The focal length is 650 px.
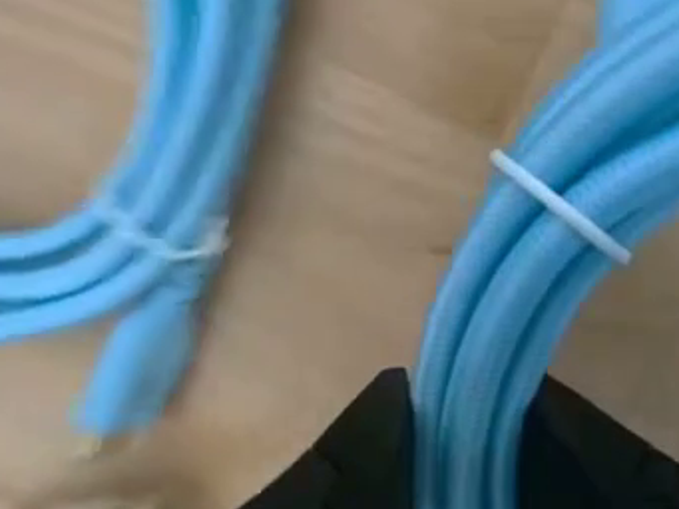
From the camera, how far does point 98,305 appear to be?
0.13 m

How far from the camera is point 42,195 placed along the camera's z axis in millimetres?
153

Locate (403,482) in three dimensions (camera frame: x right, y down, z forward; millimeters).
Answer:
(7, 26, 71)

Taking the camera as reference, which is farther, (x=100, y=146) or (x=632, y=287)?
(x=100, y=146)

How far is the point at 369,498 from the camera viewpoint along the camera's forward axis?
0.202 ft

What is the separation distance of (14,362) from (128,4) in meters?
0.10

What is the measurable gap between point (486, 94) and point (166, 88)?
0.06m

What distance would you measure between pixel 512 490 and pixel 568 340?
0.153 ft

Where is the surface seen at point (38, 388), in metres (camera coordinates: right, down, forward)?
(-0.077, 0.035, 0.170)

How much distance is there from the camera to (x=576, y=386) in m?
0.13

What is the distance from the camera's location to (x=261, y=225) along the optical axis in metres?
0.14

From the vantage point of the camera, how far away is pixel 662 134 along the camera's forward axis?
0.07m

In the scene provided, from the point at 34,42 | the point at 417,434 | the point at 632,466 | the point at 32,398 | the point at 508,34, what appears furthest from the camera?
the point at 32,398

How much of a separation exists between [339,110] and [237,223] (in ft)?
0.11

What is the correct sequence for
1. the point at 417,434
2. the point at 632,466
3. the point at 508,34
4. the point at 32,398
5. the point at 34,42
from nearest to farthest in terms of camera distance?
1. the point at 632,466
2. the point at 417,434
3. the point at 508,34
4. the point at 34,42
5. the point at 32,398

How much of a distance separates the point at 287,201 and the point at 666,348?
80 mm

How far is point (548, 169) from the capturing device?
7.5cm

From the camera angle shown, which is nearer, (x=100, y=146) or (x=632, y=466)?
(x=632, y=466)

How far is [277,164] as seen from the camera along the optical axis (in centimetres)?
13.3

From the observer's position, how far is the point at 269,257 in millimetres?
139

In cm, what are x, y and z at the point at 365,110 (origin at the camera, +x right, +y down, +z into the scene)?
(0.5, -2.8, 12.5)

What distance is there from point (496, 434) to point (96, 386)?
92 mm

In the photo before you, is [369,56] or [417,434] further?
[369,56]
